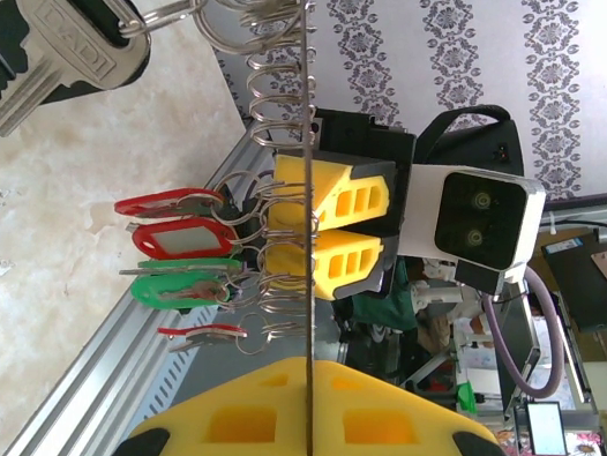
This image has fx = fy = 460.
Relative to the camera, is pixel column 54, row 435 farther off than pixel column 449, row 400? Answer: no
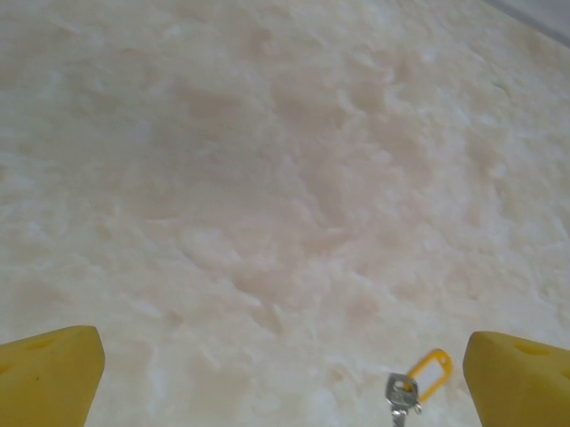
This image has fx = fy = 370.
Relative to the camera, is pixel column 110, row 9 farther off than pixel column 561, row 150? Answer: no
